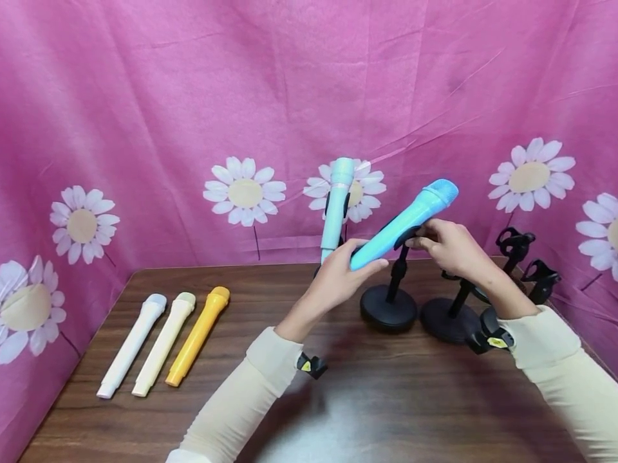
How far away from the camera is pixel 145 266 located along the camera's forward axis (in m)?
0.771

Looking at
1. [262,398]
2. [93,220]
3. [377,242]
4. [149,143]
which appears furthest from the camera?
[93,220]

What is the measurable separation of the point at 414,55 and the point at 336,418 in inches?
27.13

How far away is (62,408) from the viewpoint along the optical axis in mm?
498

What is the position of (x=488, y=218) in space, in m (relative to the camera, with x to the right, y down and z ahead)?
(0.426, -0.034, 0.739)

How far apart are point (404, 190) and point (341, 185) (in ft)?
0.639

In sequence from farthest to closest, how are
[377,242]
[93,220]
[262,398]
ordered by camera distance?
[93,220] > [377,242] > [262,398]

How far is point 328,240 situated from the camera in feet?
1.796

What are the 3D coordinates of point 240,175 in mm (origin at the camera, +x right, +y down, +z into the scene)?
(-151, -135, 642)

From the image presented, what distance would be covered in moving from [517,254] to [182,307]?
714mm

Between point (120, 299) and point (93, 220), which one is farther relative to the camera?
point (120, 299)

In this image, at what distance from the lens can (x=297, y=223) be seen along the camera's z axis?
2.420 feet

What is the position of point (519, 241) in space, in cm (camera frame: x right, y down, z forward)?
(40.5, 2.1, 60.2)

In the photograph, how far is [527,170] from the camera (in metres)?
0.674

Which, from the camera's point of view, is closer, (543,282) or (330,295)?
(330,295)

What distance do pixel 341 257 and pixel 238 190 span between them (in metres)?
0.327

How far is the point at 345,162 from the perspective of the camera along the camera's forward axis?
0.579 metres

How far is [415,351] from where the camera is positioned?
1.935ft

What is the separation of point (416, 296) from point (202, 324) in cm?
46.7

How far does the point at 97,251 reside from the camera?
0.638 meters

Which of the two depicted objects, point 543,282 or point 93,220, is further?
point 93,220

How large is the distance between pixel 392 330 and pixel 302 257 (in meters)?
0.289

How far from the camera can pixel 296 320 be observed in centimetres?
40.6
